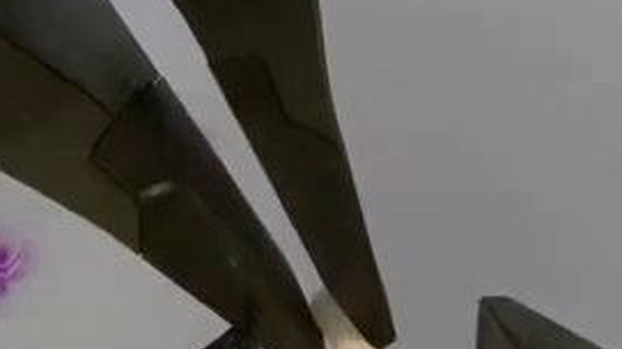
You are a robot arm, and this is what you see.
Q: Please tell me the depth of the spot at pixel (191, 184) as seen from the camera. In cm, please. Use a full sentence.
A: The distance between the lens and the spot at pixel (191, 184) is 10.3 cm.
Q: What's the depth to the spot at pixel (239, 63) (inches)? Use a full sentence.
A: Along the camera's viewing axis, the spot at pixel (239, 63) is 3.7 in out.
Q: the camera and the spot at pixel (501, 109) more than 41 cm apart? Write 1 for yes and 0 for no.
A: 0
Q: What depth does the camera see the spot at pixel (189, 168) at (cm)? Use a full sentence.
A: Along the camera's viewing axis, the spot at pixel (189, 168) is 10.5 cm out.
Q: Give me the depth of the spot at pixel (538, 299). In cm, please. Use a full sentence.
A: The camera sees the spot at pixel (538, 299) at a depth of 20.9 cm.
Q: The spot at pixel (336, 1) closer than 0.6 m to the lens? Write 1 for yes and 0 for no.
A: 1
